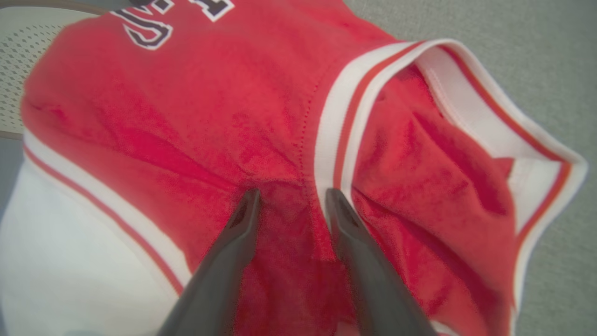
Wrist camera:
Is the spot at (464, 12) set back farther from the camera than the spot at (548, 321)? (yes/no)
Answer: Yes
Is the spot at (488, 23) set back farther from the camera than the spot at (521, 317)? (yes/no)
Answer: Yes
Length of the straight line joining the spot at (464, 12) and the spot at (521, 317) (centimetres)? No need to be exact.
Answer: 19 centimeters
